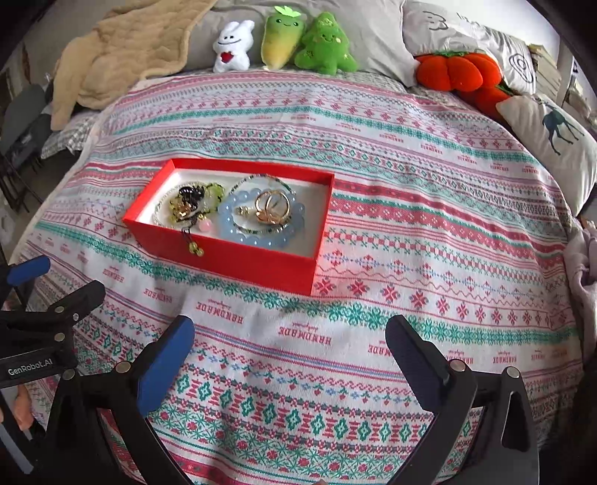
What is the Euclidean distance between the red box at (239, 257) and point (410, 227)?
around 17.9 cm

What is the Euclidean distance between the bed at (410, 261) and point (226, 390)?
around 20.0 cm

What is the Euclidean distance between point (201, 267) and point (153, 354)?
around 13.3 cm

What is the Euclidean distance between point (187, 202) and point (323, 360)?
around 17.9 cm

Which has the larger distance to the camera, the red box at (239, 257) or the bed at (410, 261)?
the bed

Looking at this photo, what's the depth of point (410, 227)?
around 22.3 cm

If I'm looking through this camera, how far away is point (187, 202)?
around 19.3 cm

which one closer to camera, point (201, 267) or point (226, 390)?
point (226, 390)

